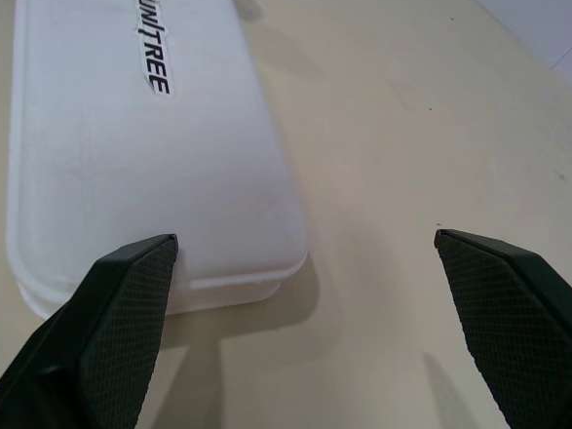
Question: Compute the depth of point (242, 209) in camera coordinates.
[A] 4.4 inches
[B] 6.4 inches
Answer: [A] 4.4 inches

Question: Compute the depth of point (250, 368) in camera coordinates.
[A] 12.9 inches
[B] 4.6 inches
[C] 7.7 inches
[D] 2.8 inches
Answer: [B] 4.6 inches

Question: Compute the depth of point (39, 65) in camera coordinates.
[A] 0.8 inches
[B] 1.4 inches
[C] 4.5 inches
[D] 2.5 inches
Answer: [C] 4.5 inches

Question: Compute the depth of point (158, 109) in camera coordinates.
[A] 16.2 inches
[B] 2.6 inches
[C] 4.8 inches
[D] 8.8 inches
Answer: [C] 4.8 inches

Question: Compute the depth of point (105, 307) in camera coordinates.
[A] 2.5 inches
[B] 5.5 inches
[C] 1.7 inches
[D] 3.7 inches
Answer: [A] 2.5 inches

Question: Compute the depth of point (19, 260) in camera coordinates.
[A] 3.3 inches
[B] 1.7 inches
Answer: [A] 3.3 inches

